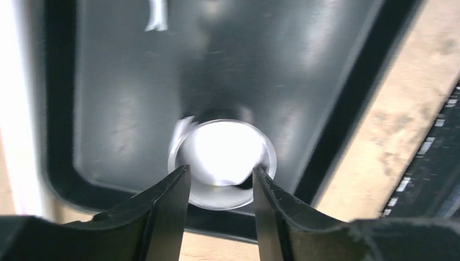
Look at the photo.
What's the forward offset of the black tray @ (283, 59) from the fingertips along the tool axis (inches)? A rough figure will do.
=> 3
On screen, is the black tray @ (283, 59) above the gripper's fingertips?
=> yes
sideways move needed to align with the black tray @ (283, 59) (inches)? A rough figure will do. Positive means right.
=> 2
